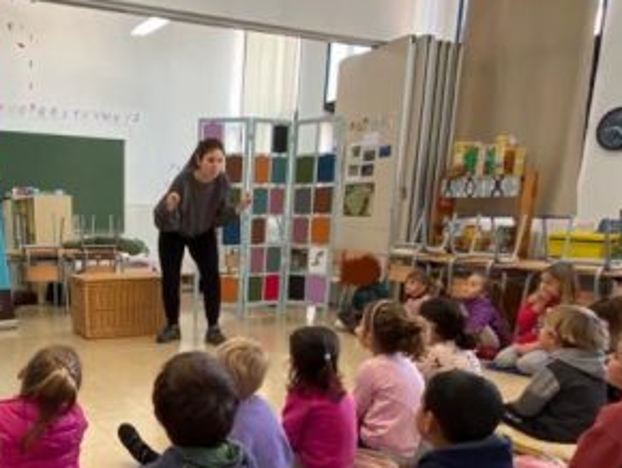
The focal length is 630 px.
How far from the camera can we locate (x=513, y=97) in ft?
21.9

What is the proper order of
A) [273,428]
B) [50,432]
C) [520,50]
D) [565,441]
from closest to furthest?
[50,432] → [273,428] → [565,441] → [520,50]

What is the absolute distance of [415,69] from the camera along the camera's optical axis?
669cm

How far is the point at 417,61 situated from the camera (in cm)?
672

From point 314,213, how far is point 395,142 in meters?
0.97

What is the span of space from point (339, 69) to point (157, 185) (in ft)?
10.1

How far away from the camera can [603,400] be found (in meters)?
3.19

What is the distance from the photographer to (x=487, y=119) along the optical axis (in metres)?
6.87

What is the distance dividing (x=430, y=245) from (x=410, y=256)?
0.37 m

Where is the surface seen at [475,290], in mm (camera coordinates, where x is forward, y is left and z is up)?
(4813, -1052, -442)

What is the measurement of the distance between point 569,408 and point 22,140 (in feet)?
21.8

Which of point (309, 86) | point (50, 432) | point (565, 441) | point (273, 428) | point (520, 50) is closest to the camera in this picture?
point (50, 432)

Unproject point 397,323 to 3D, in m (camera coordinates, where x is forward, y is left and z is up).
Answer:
(2.71, -0.32, -0.38)

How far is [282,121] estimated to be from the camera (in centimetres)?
653

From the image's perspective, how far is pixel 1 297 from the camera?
16.0 ft

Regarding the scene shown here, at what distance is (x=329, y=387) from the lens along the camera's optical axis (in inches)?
92.7

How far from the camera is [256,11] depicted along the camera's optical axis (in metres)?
5.87

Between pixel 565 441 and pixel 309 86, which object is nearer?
pixel 565 441

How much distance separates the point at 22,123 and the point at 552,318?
6432mm

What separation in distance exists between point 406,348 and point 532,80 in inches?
172

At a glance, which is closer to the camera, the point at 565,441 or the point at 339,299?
the point at 565,441

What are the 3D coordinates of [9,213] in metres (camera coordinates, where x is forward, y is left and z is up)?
(6.52, 3.26, 0.26)

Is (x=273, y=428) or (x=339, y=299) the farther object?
(x=339, y=299)
